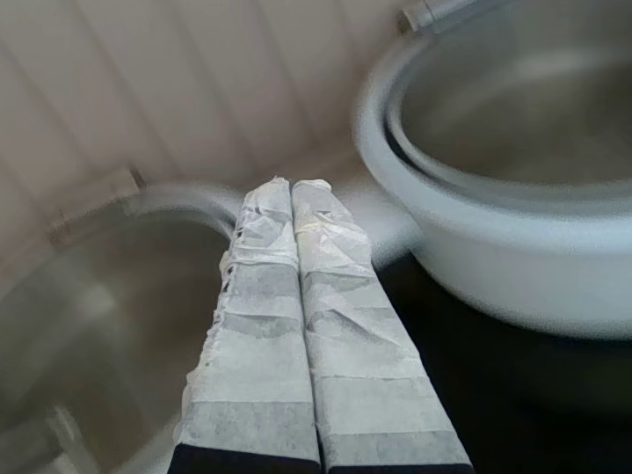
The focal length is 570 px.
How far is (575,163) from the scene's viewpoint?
0.550m

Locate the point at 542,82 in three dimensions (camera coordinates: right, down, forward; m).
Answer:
(0.212, -0.147, 0.574)

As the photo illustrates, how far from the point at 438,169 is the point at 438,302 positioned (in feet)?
0.423

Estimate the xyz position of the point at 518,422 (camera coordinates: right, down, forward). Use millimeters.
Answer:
(136, 127, 412)

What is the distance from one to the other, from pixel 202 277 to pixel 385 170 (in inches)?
7.83

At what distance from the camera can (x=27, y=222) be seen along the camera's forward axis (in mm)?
590

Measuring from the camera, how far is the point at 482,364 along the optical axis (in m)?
0.448

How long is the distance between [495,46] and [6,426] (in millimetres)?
555

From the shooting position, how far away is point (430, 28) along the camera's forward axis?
1.930 feet

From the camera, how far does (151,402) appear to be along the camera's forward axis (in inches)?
20.72

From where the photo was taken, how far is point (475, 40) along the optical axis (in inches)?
22.22

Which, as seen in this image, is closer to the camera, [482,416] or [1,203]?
[482,416]

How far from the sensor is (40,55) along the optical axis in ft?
1.650

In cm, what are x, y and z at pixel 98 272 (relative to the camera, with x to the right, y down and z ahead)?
(-21.2, 3.4, 53.9)

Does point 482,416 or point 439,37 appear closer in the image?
point 482,416

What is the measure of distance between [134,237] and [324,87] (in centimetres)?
26.7

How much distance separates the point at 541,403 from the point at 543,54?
32.9 cm

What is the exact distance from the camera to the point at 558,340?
0.446m

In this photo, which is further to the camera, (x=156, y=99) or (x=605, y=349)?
(x=156, y=99)

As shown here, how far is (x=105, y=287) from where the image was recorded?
54.5 cm

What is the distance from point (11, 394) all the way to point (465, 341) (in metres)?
0.385
